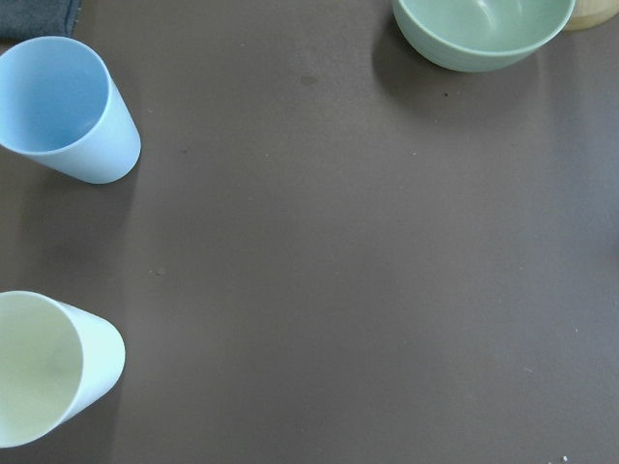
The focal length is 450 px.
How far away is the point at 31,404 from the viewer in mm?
288

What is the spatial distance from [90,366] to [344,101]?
0.254 metres

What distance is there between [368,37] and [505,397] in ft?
0.962

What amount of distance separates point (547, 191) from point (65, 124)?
1.190 ft

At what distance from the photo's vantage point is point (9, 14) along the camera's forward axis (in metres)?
0.353

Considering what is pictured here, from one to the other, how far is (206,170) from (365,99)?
0.447ft

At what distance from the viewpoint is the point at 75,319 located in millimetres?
235

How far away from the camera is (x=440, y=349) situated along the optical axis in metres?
0.313

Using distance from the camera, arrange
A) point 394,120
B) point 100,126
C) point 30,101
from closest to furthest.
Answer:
1. point 100,126
2. point 30,101
3. point 394,120

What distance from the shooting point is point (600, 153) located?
350 mm

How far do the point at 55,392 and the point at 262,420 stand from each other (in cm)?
13.9

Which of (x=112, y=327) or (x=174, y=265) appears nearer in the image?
(x=112, y=327)

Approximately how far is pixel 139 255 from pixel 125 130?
0.089m

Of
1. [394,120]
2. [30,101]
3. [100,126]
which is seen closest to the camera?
[100,126]

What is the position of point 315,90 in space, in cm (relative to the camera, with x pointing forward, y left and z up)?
(35.5, -0.4, 11.1)

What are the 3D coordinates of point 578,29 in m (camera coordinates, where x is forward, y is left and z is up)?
(0.374, -0.225, 0.169)

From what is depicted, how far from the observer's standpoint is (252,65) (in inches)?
14.12

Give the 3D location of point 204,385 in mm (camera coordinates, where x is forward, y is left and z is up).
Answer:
(303, 72, -105)

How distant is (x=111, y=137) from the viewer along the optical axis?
27.7 centimetres

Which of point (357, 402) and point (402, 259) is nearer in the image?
point (357, 402)

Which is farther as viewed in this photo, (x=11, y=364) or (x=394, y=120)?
(x=394, y=120)

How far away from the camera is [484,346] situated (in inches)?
12.36

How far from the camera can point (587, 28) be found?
0.375 m
